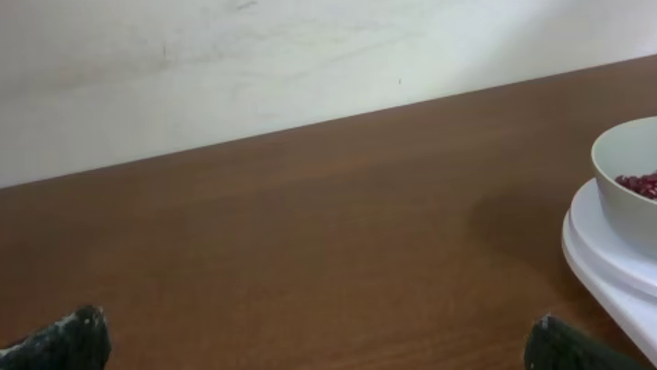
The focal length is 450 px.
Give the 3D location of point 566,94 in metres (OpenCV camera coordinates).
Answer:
(0.294, -0.112, 0.552)

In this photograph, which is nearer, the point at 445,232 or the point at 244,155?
the point at 445,232

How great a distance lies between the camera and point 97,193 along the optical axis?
1.807 ft

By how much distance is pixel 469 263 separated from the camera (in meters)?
0.34

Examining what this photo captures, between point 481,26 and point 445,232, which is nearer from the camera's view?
point 445,232

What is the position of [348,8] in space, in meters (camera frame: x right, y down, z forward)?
(0.025, -0.216, 0.547)

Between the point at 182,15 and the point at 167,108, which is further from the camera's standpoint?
the point at 167,108

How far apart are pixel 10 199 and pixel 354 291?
0.51 meters

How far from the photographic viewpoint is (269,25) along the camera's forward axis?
548 millimetres

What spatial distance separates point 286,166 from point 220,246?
145mm

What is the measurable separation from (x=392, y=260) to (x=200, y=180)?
0.28m

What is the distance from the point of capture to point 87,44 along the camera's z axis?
1.778 feet

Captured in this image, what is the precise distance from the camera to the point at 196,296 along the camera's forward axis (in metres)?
0.36

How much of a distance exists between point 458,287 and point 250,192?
0.25 metres

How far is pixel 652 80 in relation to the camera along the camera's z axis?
54.2 centimetres

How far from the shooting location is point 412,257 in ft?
1.16

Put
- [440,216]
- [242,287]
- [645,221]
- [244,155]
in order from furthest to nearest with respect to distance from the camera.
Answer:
[244,155] > [440,216] > [242,287] > [645,221]

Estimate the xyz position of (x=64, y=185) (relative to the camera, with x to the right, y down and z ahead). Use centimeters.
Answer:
(-35.2, 0.1, 59.0)

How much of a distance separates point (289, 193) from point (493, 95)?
0.31 m

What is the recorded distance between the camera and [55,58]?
1.791 ft

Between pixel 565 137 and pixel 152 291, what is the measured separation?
426mm

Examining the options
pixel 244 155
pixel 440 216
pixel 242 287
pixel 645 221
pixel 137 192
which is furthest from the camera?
pixel 244 155

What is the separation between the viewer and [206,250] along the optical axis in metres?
0.41
